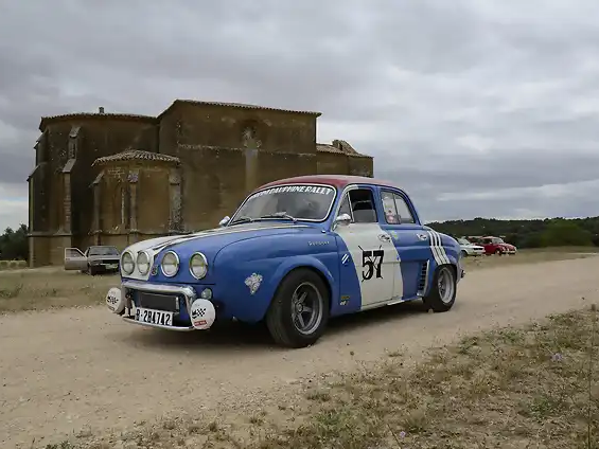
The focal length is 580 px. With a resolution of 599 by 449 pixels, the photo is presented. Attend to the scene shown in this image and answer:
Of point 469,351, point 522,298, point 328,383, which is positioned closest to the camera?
point 328,383

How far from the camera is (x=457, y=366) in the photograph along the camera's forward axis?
4.43m

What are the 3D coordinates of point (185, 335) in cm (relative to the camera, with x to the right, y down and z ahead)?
(-122, 118, 616)

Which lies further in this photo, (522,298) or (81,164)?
(81,164)

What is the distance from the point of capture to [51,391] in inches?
161

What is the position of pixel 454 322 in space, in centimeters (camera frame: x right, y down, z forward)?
(186, 118, 695)

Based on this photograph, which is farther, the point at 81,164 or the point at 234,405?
the point at 81,164

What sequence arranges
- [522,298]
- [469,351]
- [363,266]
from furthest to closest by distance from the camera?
[522,298] → [363,266] → [469,351]

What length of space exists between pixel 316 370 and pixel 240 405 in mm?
1053

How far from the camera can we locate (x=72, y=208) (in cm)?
3452

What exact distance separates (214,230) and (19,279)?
1490cm

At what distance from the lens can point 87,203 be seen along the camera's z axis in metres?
34.9

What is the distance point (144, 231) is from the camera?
30930 millimetres

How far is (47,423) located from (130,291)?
2.44m

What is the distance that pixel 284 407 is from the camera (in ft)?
11.8

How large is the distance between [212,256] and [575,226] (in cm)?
4823

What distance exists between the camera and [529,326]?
6.41m

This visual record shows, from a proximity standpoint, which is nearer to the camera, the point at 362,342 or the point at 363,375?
the point at 363,375

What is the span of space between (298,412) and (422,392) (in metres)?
0.87

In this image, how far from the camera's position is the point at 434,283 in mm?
7689

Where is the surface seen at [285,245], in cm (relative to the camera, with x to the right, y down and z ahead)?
(-13, 20, 549)

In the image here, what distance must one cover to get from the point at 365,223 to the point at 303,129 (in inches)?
1162

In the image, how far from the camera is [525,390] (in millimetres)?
3843
